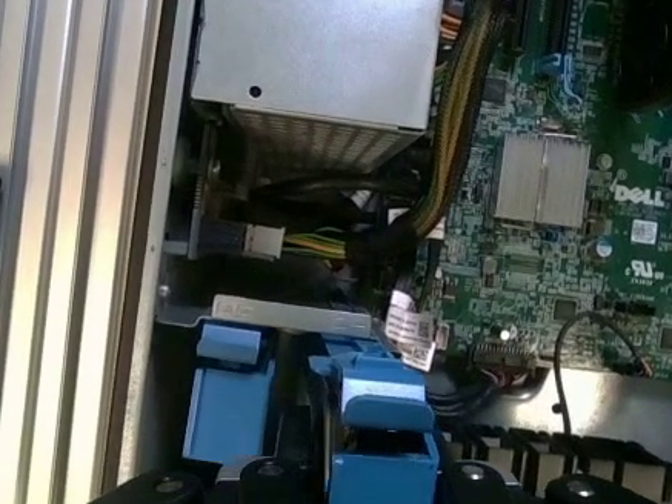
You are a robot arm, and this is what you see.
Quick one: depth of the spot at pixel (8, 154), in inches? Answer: 12.5 inches
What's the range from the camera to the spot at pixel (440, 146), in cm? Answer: 23.1 centimeters
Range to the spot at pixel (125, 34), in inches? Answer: 12.6 inches
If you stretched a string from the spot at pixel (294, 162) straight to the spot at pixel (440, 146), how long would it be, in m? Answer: 0.056 meters
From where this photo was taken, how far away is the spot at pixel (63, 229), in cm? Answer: 32.0 centimeters
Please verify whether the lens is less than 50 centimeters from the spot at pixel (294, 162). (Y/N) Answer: Y
